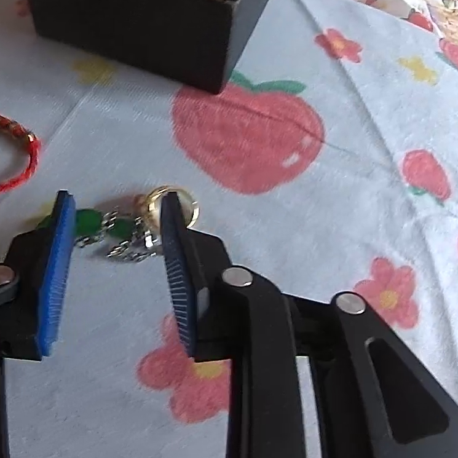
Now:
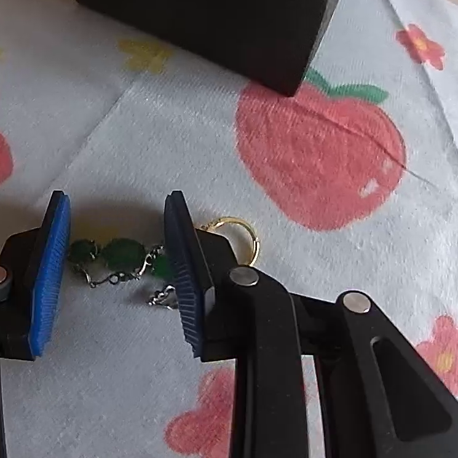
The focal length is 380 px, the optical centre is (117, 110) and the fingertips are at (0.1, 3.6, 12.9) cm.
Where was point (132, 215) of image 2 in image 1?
[90, 193]
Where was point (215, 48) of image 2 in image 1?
[153, 61]
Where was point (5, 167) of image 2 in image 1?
out of view
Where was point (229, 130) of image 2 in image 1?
[166, 123]
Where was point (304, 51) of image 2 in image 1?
[221, 56]
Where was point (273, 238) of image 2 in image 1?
[209, 202]
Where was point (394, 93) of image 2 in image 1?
[312, 84]
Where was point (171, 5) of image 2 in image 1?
[114, 28]
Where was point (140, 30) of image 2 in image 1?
[90, 52]
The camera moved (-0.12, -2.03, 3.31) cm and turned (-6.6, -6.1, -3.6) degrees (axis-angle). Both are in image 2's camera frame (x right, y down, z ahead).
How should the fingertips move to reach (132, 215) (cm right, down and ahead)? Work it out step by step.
Same point in image 1: (90, 193)
Lens distortion: small
With the camera's turn undone = (90, 193) rotated by (6.6, 6.1, 3.6) degrees = (127, 147)
Shift in y = 147 - 215 = -68 px
Pixels from centre = 147 - 110 = 37 px
Depth = (focal length * move down - pixels from centre * move ahead) / shift = (380 * (-2.03) - 37 * 3.31) / (-68) = (-771.4 - 122.47) / (-68) = -893.87 / (-68) = 13.1 cm
Right of the camera = (x - centre x) * depth / focal length = (132 - 117) * 13.1 / 380 = 0.5 cm
Down from the camera = (y - centre y) * depth / focal length = (215 - 110) * 13.1 / 380 = 3.6 cm
Offset = (right, down, depth) - fingertips = (0.5, 3.6, 13.1) - (0.1, 3.6, 12.9) = (0.4, 0.0, 0.2) cm
Between the fingers? yes
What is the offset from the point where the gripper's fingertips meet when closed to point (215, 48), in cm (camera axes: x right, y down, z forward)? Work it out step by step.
Same point in image 1: (153, 61)
Lens distortion: small
With the camera's turn undone = (153, 61) rotated by (6.6, 6.1, 3.6) degrees = (200, 18)
Shift in y = 18 - 48 = -30 px
Pixels from centre = 18 - 110 = -92 px
Depth = (focal length * move down - pixels from centre * move ahead) / shift = (380 * (-2.03) - (-92) * 3.31) / (-30) = (-771.4 - (-304.52)) / (-30) = -466.88 / (-30) = 15.6 cm
Right of the camera = (x - centre x) * depth / focal length = (215 - 117) * 15.6 / 380 = 4.0 cm
Down from the camera = (y - centre y) * depth / focal length = (48 - 110) * 15.6 / 380 = -2.5 cm
Offset = (right, down, depth) - fingertips = (4.0, -2.5, 15.6) - (0.1, 3.6, 12.9) = (3.9, -6.1, 2.7) cm
Between the fingers? no
